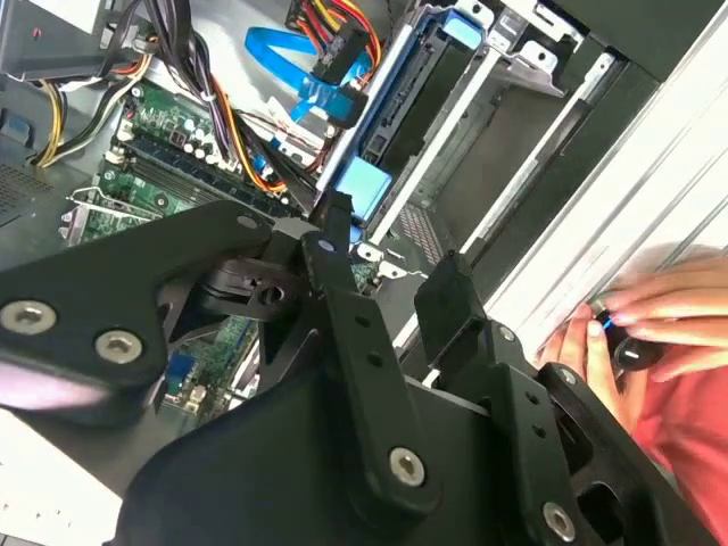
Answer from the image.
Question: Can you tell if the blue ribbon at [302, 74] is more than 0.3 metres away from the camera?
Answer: No

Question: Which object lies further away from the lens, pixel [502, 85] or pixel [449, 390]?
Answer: Pixel [502, 85]

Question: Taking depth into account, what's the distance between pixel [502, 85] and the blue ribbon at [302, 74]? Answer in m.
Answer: 0.227 metres

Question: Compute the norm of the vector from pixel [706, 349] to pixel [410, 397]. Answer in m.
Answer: 0.446 metres

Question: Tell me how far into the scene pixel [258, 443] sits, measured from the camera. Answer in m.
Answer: 0.063 metres

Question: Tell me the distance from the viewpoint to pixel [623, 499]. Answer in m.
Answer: 0.088 metres

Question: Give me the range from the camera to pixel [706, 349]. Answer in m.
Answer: 0.400 metres

